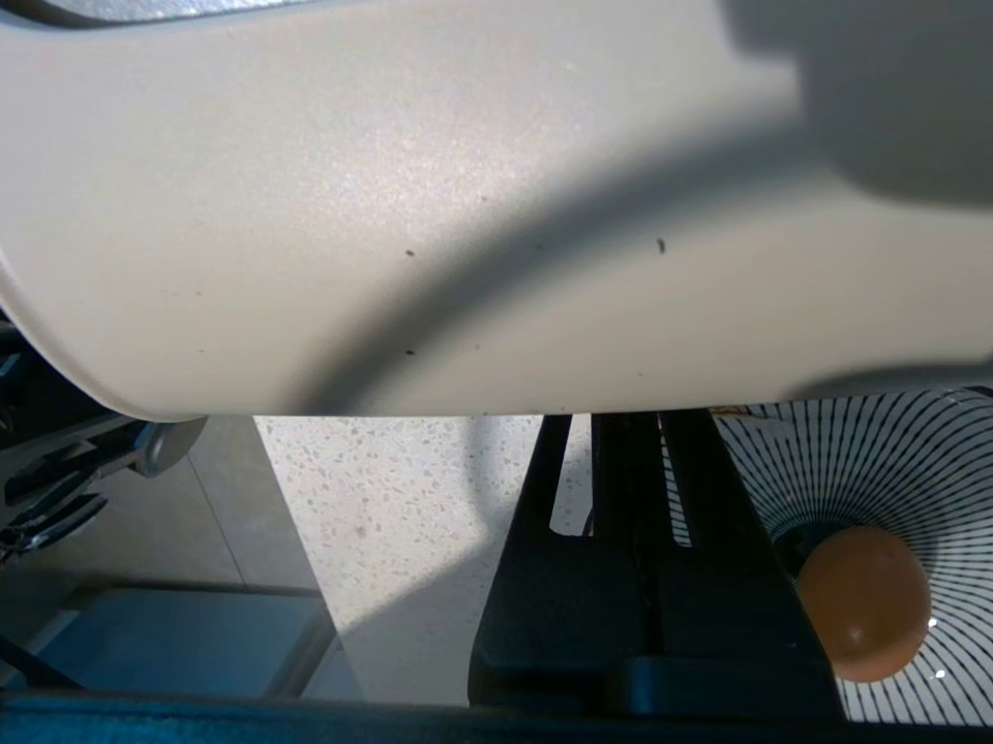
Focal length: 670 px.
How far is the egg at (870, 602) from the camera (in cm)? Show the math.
Actual span ≈ 4.4 cm
Opposite edges: (838, 533), (901, 669)
Apparent span = √((901 - 838)² + (669 - 533)²) = 150 px
Distance from the camera = focal length × actual span / apparent span = 670 × 4.4 / 150 = 19.7 cm
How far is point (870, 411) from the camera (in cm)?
20.4
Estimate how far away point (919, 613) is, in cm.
19.8
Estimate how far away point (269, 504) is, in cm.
160.9
